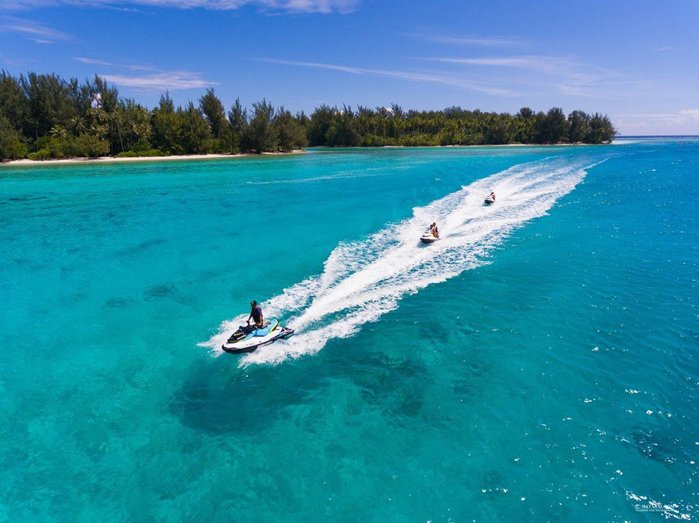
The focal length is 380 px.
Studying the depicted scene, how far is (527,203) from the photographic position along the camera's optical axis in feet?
136

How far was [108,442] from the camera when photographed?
11.5 meters

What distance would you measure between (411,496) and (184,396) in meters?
8.19

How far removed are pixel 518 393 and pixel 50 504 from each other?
45.6 feet

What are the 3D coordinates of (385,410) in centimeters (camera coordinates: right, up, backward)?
(116, -482, -1238)

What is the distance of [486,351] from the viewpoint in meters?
15.2

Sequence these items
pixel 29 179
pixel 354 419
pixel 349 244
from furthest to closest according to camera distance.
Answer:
pixel 29 179, pixel 349 244, pixel 354 419

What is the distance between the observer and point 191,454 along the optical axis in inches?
433

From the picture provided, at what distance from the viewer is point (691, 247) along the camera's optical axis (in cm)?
2697

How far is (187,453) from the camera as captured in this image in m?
11.1

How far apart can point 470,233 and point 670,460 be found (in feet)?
72.3

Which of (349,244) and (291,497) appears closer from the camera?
(291,497)

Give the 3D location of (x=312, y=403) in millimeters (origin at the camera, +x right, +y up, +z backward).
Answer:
(-1233, -4761, -12852)

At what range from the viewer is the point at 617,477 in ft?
32.9

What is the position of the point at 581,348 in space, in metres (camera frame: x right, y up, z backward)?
(9.25, -3.49, -15.29)

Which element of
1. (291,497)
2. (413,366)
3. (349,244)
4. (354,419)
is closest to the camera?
(291,497)

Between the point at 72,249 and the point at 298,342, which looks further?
the point at 72,249

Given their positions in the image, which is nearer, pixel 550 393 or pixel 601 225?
pixel 550 393

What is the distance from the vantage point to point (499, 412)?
40.2 ft

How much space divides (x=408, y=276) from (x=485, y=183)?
38781 millimetres

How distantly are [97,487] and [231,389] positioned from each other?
447 centimetres

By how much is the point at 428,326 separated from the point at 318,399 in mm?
6384

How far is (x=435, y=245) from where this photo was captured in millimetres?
27984
